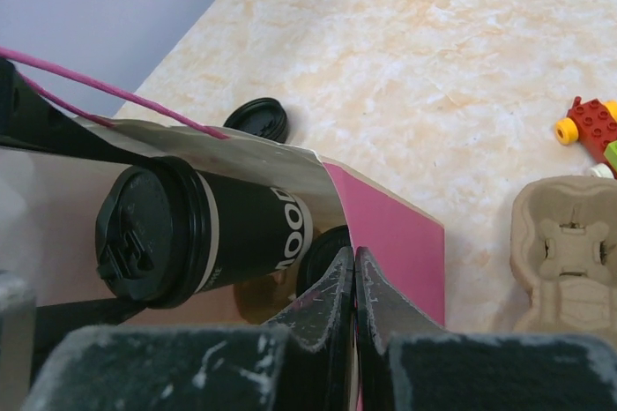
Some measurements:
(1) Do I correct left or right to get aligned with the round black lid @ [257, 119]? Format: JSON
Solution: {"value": "left"}
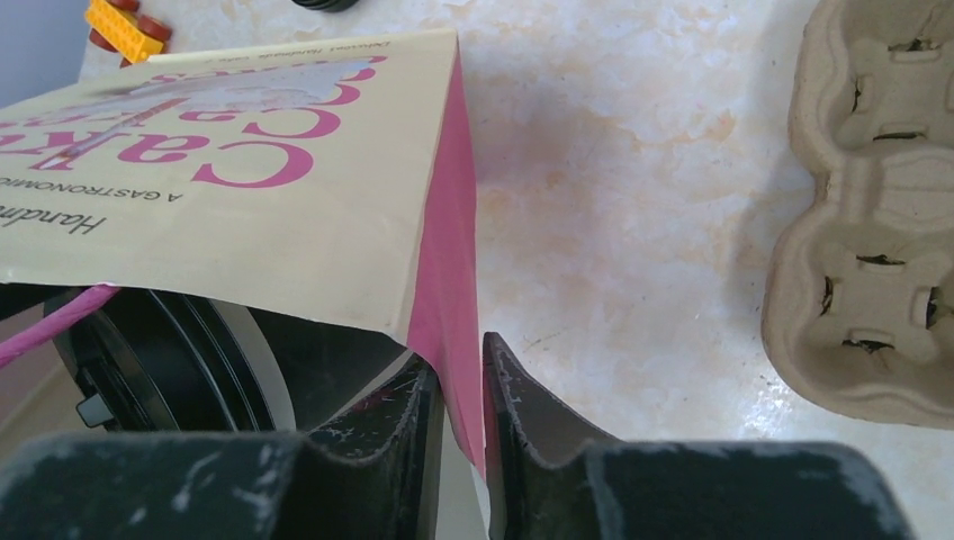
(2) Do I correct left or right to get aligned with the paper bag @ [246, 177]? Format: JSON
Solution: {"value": "left"}
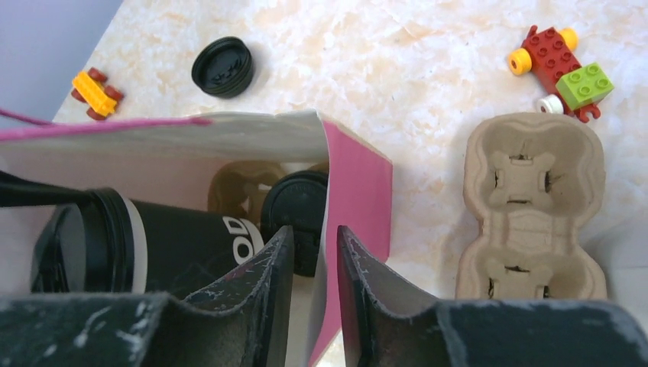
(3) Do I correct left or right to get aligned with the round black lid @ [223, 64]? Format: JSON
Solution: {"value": "left"}
